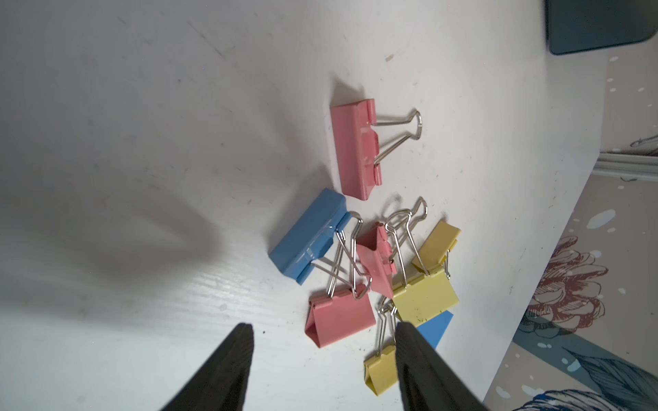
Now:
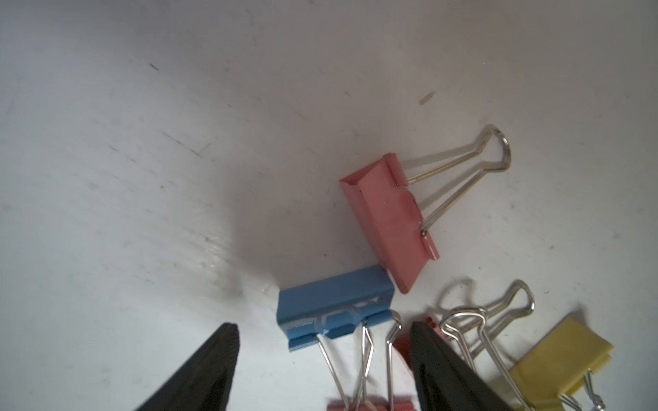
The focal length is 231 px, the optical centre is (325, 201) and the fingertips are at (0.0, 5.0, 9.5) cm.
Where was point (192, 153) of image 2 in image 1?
[215, 51]
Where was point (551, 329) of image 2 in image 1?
[433, 229]
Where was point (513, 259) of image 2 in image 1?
[420, 181]
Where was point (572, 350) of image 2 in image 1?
[442, 238]
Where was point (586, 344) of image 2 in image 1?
[449, 233]
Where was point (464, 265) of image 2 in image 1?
[397, 185]
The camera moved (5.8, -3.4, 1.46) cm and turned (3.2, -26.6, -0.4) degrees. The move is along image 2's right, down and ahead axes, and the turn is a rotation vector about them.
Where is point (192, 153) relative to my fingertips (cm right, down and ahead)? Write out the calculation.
Same point in image 1: (215, 51)
Lens distortion: small
With the camera's turn undone = (215, 51) rotated by (-3.2, 26.6, 0.4) degrees = (332, 81)
Shift in x = 332 - 192 = 140 px
Pixels from centre = 332 - 325 = 7 px
Depth = (focal length * move right - pixels from centre * move ahead) / shift = (231 * 5.8 - 7 * 1.46) / 140 = (1339.8 - 10.22) / 140 = 1329.58 / 140 = 9.5 cm
Right of the camera: about -5.5 cm
Down from the camera: about -1.8 cm
From the fingertips = (right, down, depth) - fingertips = (-5.5, -1.8, 9.5) - (0.0, 5.0, 9.5) = (-5.5, -6.8, 0.0) cm
Between the fingers? no
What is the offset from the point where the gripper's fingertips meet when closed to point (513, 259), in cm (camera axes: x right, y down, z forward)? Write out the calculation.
Same point in image 1: (420, 181)
Lens distortion: small
With the camera's turn undone = (420, 181) rotated by (-3.2, 26.6, 0.4) degrees = (590, 190)
Shift in x = 590 - 513 = 77 px
Pixels from centre = 590 - 325 = 265 px
Depth = (focal length * move right - pixels from centre * move ahead) / shift = (231 * 5.8 - 265 * 1.46) / 77 = (1339.8 - 386.9) / 77 = 952.9 / 77 = 12.4 cm
Right of the camera: about 10.1 cm
Down from the camera: about 2.9 cm
From the fingertips = (right, down, depth) - fingertips = (10.1, 2.9, 12.4) - (0.0, 5.0, 9.5) = (10.1, -2.1, 2.9) cm
Between the fingers? no
